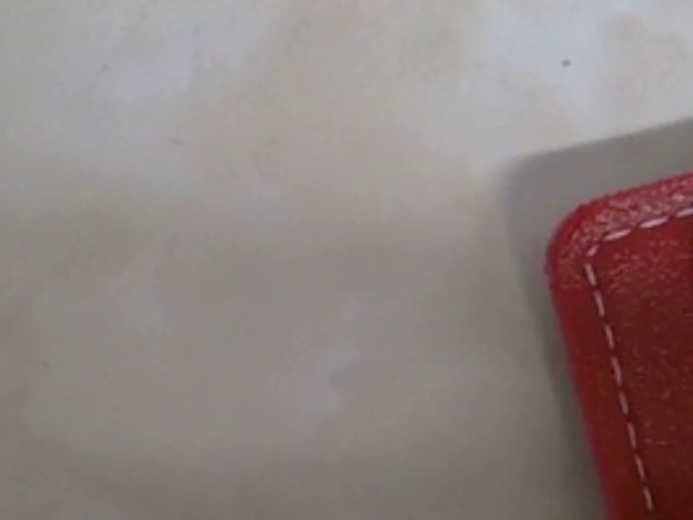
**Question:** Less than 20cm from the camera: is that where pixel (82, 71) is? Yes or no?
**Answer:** Yes.

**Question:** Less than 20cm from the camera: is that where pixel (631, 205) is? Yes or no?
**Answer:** Yes.

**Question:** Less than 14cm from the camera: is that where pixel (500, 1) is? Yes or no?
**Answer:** Yes.

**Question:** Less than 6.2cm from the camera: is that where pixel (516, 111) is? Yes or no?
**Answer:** No.

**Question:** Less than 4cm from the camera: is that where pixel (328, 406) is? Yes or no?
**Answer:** No.

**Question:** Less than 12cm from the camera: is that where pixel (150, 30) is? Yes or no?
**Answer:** Yes.

